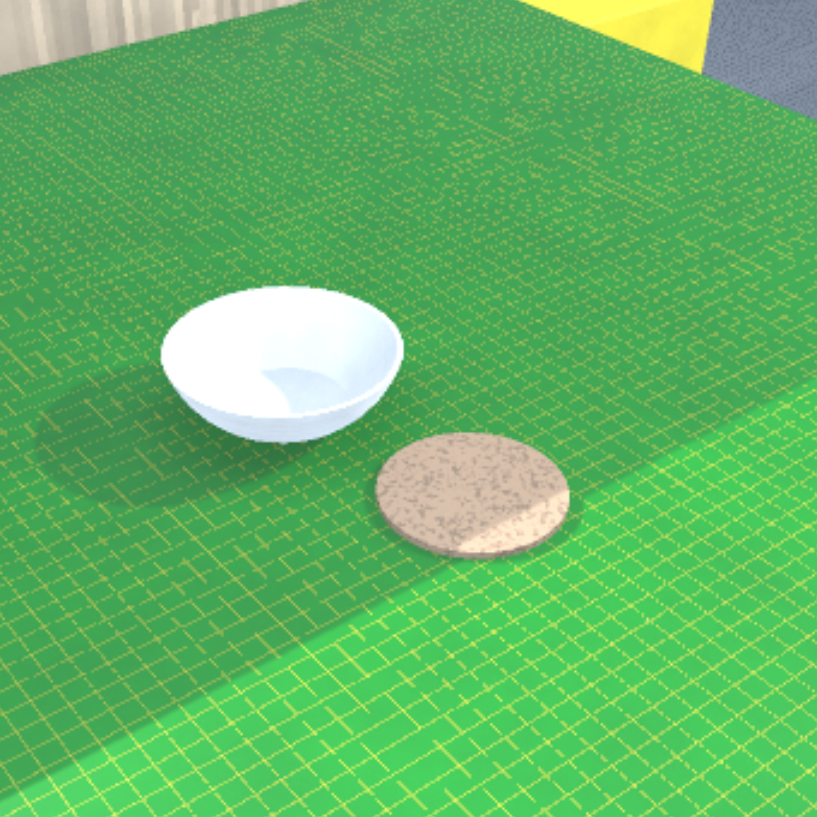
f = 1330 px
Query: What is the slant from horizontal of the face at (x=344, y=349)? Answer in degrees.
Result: 48°
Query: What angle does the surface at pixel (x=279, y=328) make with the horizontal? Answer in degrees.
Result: 53°
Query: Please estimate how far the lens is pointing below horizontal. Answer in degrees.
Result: 35°
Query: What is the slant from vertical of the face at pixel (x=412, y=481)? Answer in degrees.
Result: 90°
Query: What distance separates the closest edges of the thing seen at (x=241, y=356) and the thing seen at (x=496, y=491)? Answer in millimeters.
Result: 27 millimeters
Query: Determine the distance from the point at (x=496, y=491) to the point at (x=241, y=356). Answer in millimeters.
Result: 180 millimeters
